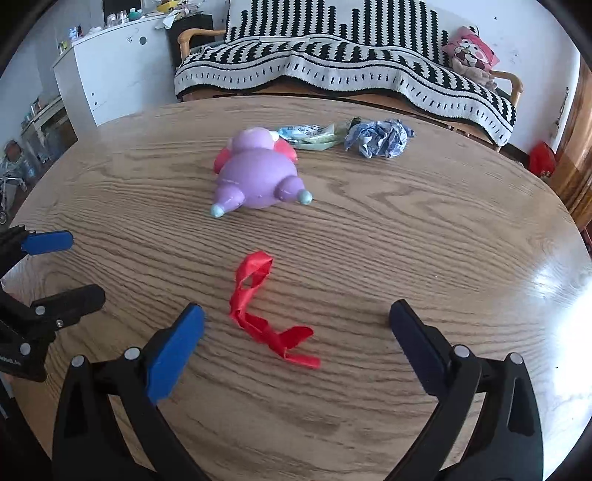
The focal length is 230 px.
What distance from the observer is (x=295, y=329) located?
0.097 metres

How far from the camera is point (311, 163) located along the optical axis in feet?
0.621

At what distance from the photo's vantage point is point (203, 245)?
0.140 meters

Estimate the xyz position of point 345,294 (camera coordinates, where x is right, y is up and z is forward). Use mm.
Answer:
(26, -29, 121)

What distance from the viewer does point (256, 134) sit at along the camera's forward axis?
0.143m

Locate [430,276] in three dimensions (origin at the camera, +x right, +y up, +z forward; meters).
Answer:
(0.084, -0.022, 0.126)

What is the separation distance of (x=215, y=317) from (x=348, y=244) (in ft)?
0.296

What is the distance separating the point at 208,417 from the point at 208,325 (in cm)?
5.0

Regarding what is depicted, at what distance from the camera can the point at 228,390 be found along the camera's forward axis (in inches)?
3.55

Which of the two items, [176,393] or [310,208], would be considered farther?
[310,208]

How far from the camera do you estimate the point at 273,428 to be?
3.12 inches

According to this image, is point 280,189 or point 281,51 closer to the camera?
point 280,189

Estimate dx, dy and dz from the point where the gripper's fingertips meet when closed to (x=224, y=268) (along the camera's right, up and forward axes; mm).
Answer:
(-45, 21, 1)

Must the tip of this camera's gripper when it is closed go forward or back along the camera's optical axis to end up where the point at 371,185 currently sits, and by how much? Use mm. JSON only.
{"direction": "forward", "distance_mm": 45}

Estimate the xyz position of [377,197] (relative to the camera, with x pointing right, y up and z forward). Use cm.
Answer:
(6.2, 3.4, 16.5)

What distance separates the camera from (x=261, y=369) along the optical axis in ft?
0.319

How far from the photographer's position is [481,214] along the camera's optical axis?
15.9 cm

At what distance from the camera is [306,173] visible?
18.1 centimetres

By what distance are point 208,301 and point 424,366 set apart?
112mm

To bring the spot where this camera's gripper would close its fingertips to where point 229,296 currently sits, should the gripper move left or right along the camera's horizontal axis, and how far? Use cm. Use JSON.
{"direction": "left", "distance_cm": 3.9}

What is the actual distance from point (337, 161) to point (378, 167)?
37 mm

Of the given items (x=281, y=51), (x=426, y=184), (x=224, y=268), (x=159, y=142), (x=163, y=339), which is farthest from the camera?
(x=281, y=51)

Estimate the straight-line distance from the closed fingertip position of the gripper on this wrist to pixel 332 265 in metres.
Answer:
0.030

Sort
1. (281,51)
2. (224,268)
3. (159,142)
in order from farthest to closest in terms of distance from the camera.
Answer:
(281,51) > (159,142) > (224,268)

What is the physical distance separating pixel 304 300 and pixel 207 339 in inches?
2.23

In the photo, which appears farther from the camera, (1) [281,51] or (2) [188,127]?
(1) [281,51]

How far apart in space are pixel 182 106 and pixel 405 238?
0.402 meters
